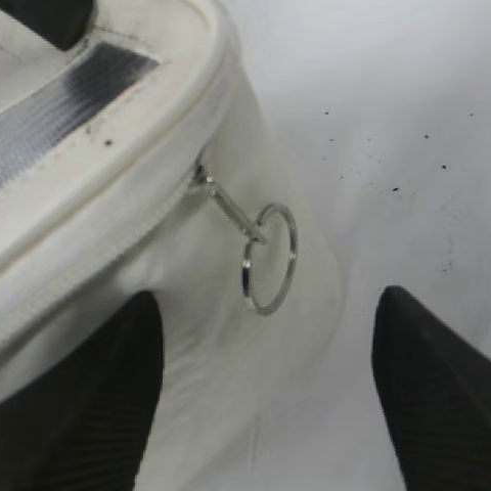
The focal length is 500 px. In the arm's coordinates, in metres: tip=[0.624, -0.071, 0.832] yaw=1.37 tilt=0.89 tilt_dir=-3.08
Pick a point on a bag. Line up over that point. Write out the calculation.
Bag: pixel (58, 234)
Spot straight below the gripper: (315, 364)
Error right in the picture ~ -0.027 m
Error up in the picture ~ 0.011 m
Picture right, in the arm's axes = (cos(yaw), sin(yaw)) = (cos(1.37), sin(1.37)) = (0.199, 0.980)
Picture up, in the arm's axes = (-sin(yaw), cos(yaw)) = (-0.980, 0.199)
Move = error right * picture right + error up * picture up = -0.027 * (0.199, 0.980) + 0.011 * (-0.980, 0.199) = (-0.016, -0.024) m
Target = tip + move = (0.624, -0.071) + (-0.016, -0.024) = (0.608, -0.095) m
Distance to move = sqrt((-0.016)**2 + (-0.024)**2) = 0.029 m
Lined up to begin with (within 0.02 m)? 0.029 >= 0.02, so no
